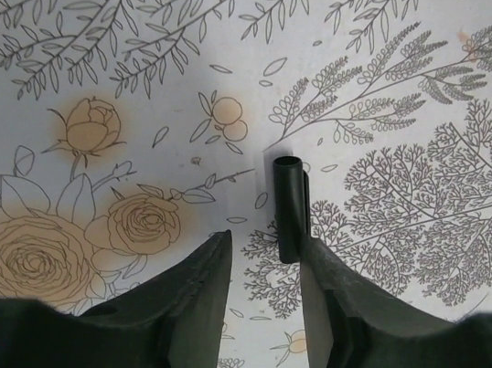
### What's the range from the camera to the cap? Use a full sentence.
Seen from the camera, the cap lies at a depth of 0.147 meters.

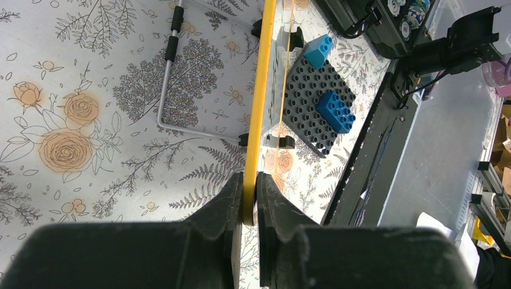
### What's the range from the camera to the thin metal stand seen at column 163, row 97? Use a full sentence.
Seen from the camera, the thin metal stand seen at column 163, row 97 lies at a depth of 0.276 meters.

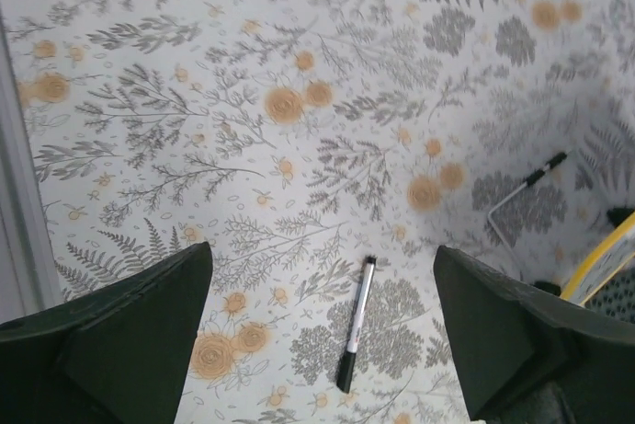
### What's the range from the camera to the frame rail seen at column 2, row 148? Use a full sentence.
Seen from the camera, the frame rail seen at column 2, row 148 lies at a depth of 0.367 meters.

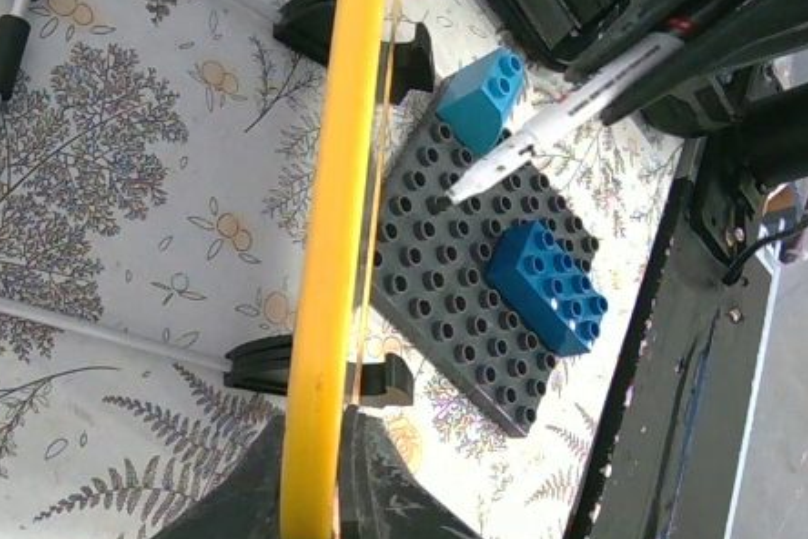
### What's the range from the camera to the whiteboard seen at column 352, row 164? Use a full sentence.
Seen from the camera, the whiteboard seen at column 352, row 164 lies at a depth of 0.101 meters.

